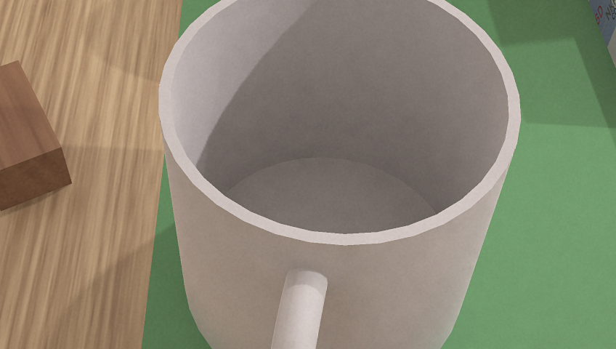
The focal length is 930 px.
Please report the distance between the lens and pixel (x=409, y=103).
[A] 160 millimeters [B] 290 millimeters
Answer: B
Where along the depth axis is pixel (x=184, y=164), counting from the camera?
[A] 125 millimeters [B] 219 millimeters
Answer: B
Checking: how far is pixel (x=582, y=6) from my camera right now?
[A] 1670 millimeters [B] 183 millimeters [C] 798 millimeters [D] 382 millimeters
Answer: D
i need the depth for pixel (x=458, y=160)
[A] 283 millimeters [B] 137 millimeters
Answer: A
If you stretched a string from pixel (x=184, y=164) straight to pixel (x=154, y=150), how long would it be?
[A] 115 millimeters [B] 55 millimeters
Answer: A
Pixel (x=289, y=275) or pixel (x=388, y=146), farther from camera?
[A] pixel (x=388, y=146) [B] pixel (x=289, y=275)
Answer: A
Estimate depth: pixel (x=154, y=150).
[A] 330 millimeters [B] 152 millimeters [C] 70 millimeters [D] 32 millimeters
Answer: A
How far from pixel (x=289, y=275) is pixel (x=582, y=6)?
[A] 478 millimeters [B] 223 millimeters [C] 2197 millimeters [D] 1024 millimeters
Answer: B
